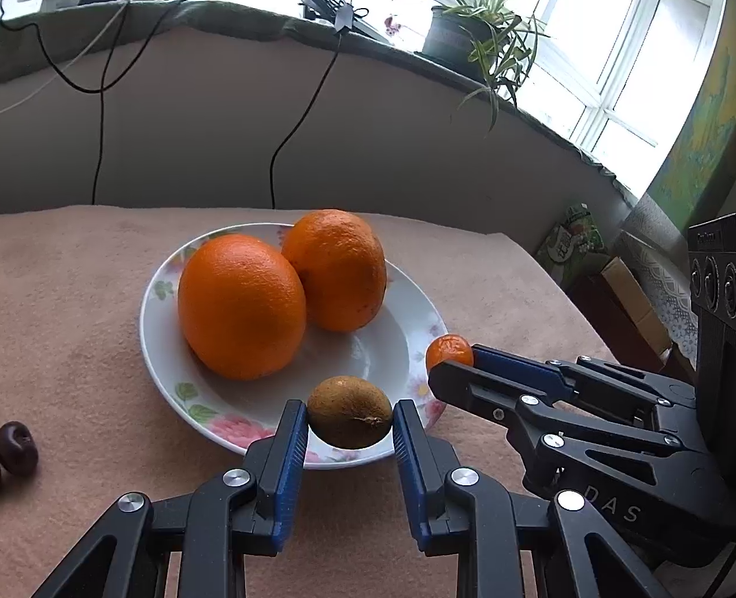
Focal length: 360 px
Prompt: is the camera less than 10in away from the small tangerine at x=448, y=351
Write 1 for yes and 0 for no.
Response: 1

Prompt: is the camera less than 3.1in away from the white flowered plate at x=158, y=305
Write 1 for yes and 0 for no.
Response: 0

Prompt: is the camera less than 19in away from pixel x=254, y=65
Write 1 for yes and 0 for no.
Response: 1

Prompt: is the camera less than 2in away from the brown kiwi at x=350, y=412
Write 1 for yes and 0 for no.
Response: 0

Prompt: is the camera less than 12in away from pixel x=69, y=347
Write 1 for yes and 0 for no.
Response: 1

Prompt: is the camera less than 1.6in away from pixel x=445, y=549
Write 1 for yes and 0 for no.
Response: 0

